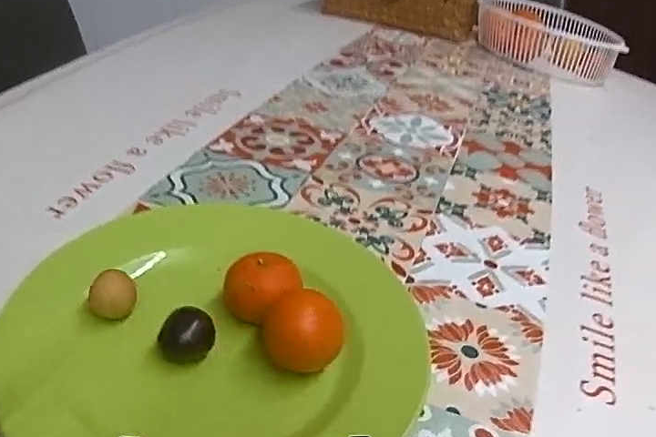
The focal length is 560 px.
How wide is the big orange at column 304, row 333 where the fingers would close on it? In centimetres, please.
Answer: 4.0cm
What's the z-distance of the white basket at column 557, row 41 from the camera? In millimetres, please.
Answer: 678mm
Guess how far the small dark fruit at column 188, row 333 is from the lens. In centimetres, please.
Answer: 27.0cm
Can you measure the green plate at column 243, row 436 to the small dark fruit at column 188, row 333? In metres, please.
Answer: 0.057m
